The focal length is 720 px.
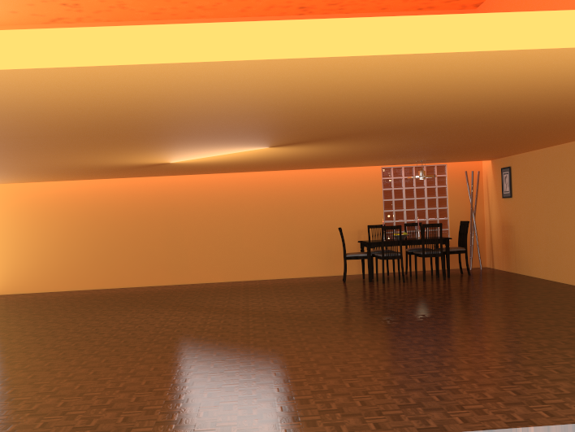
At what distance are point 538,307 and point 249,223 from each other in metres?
5.59

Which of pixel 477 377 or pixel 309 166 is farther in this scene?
pixel 309 166

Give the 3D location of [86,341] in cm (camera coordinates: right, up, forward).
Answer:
(-179, -111, 637)

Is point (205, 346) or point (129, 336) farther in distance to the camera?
point (129, 336)

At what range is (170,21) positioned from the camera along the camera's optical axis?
37.8ft

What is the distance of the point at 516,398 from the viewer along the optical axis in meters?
3.77

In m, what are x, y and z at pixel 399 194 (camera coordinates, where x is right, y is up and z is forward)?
(1.83, 0.35, 11.74)

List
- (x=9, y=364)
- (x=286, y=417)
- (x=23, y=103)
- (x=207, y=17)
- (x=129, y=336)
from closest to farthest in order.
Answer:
1. (x=286, y=417)
2. (x=23, y=103)
3. (x=9, y=364)
4. (x=129, y=336)
5. (x=207, y=17)

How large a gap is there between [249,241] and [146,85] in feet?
26.3

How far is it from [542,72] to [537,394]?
1.72 m

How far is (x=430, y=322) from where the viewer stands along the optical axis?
6409mm

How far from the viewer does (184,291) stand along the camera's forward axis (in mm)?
10354

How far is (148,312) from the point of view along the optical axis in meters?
8.23

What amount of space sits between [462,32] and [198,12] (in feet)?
28.1

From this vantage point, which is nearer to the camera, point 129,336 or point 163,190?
point 129,336

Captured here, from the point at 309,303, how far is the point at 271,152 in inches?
69.7

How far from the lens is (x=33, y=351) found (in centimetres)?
601

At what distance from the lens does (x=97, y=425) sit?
3.67 metres

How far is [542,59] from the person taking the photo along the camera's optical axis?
352 centimetres

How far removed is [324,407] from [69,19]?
918 centimetres

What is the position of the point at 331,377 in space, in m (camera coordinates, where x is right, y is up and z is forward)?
(0.28, -1.01, 4.46)

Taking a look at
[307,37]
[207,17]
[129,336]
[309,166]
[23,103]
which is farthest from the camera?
[207,17]

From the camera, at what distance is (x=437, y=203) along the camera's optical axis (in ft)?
38.6
